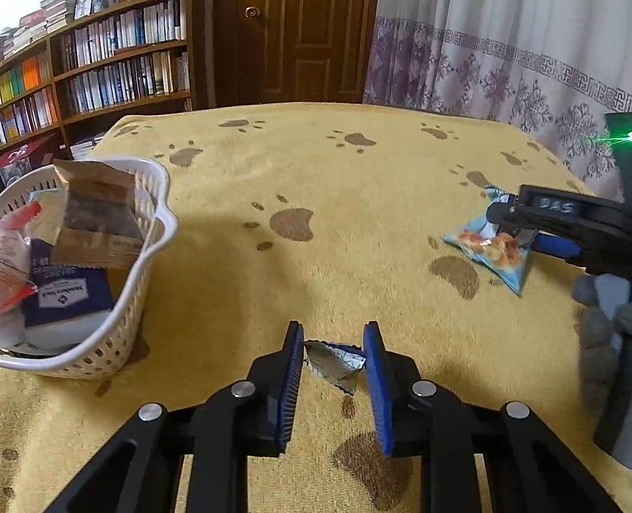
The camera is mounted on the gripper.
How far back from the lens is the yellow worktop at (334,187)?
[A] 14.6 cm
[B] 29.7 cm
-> [B] 29.7 cm
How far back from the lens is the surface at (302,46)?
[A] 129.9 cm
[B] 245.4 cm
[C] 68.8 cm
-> [A] 129.9 cm
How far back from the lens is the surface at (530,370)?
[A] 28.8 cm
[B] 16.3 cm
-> [B] 16.3 cm
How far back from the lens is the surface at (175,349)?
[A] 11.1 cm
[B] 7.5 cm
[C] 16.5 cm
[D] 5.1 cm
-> [C] 16.5 cm
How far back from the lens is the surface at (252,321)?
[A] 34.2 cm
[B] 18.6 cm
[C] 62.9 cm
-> [B] 18.6 cm
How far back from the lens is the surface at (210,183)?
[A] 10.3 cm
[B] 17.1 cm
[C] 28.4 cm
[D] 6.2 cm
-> [C] 28.4 cm
